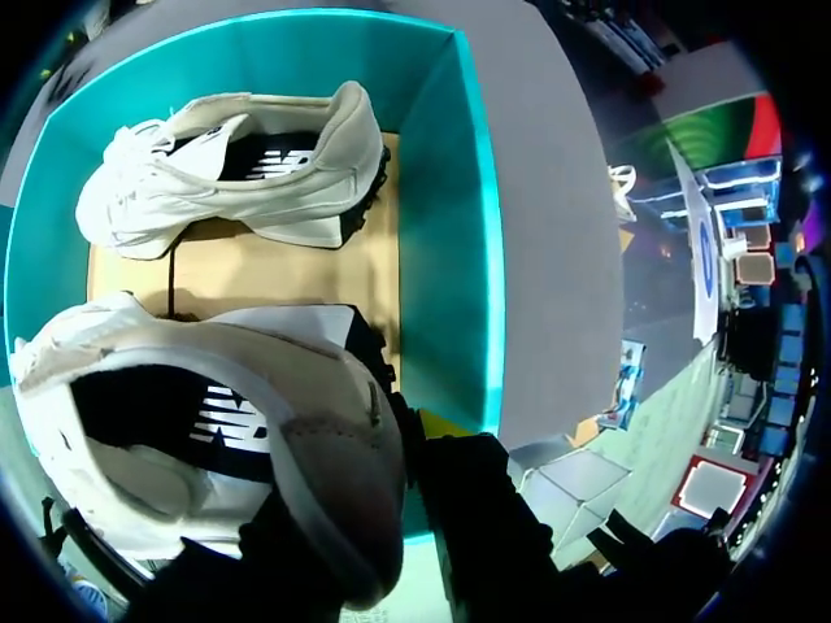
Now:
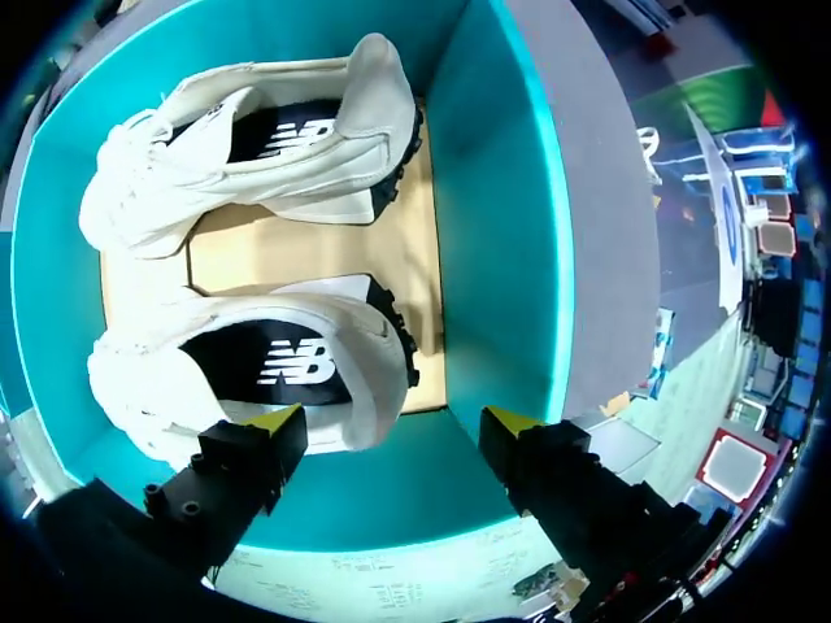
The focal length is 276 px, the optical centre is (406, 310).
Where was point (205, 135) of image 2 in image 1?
[202, 151]
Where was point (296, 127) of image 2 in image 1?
[281, 155]
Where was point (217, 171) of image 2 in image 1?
[209, 187]
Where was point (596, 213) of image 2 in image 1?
[557, 247]
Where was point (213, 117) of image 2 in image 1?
[211, 137]
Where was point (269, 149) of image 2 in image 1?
[255, 172]
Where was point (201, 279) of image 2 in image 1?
[182, 284]
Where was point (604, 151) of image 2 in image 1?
[570, 188]
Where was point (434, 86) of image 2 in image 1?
[406, 125]
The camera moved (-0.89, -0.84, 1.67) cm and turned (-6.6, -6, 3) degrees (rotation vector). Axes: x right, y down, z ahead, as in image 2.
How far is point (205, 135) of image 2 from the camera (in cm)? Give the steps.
Same point in image 1: (202, 151)
Lens distortion: too large to triangulate
Depth ≈ 8.7 cm
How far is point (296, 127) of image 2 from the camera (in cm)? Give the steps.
Same point in image 1: (281, 155)
Lens distortion: too large to triangulate
Depth ≈ 13.8 cm
